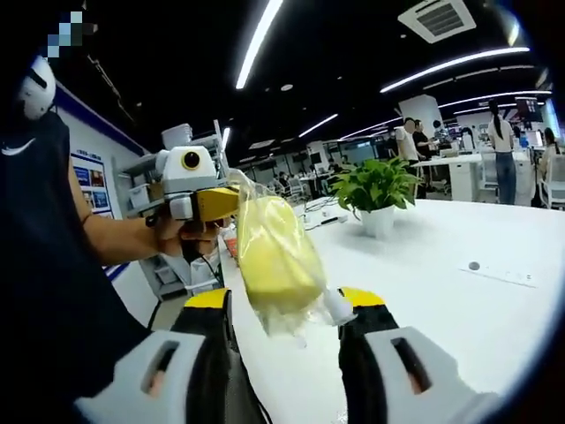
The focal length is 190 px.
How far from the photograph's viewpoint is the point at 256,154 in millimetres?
5740

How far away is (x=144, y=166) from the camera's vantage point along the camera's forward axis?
1861 millimetres

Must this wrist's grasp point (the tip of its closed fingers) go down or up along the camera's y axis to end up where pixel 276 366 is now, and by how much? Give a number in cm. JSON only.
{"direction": "down", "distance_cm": 25.9}

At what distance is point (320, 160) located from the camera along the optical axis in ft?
17.977

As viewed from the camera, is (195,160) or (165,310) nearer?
(195,160)

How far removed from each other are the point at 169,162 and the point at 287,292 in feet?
0.718

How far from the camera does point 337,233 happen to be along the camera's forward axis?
87.8cm

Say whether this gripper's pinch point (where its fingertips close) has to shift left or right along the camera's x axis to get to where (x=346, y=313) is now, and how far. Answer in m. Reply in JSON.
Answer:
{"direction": "right", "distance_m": 0.021}

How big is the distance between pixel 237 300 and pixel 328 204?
1163 millimetres

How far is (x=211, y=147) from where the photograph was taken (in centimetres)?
220.7

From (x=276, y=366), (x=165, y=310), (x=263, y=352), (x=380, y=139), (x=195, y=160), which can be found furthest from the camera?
(x=380, y=139)

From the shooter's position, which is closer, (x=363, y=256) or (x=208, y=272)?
(x=363, y=256)

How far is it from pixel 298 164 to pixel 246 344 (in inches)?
232.87

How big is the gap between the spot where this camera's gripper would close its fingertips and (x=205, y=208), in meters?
0.099

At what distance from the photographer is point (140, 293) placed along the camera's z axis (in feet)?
5.299

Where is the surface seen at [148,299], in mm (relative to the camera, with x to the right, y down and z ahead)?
(-1765, 1178, 1726)

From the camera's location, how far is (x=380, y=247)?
0.611 meters

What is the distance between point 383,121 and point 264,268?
5.925m

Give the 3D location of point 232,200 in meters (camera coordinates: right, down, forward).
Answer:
(-0.039, -0.006, 0.138)

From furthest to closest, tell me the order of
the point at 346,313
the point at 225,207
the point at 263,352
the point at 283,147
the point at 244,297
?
the point at 283,147, the point at 244,297, the point at 263,352, the point at 225,207, the point at 346,313

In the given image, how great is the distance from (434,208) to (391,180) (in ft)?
1.384

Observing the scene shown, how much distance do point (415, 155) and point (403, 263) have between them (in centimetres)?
317.5

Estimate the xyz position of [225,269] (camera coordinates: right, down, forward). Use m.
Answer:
(-0.277, 0.289, 0.815)

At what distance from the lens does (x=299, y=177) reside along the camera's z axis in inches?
235.11

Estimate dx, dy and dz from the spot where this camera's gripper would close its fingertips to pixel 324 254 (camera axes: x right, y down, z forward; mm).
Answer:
(149, 128, 584)

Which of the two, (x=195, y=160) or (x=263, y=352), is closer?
(x=195, y=160)

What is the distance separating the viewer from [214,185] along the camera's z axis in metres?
0.243
